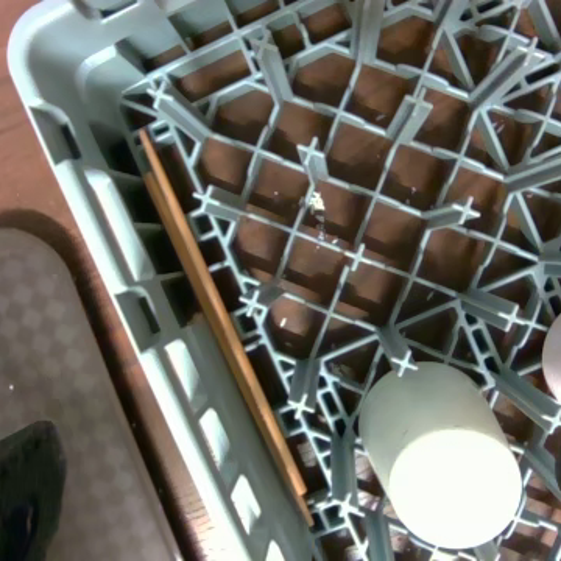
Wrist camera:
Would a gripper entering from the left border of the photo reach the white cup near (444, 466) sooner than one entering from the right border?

no

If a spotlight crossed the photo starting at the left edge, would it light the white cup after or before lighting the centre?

after

